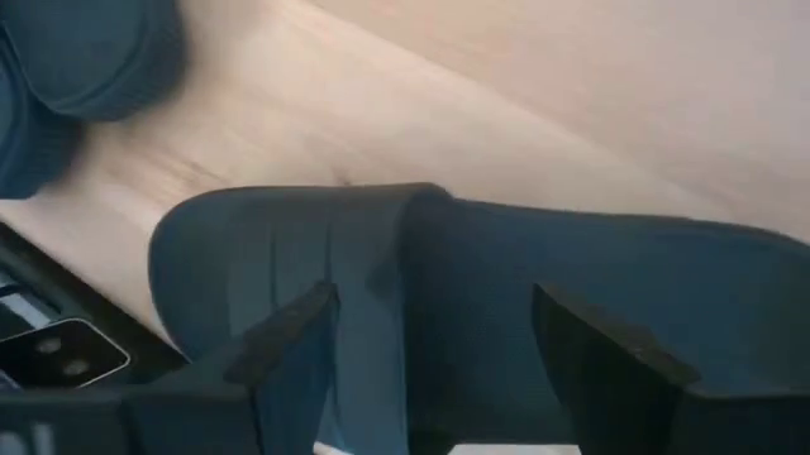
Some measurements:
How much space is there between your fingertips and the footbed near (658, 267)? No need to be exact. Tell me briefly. Straight-line range from the fingertips to the footbed near (658, 267): 9 cm.
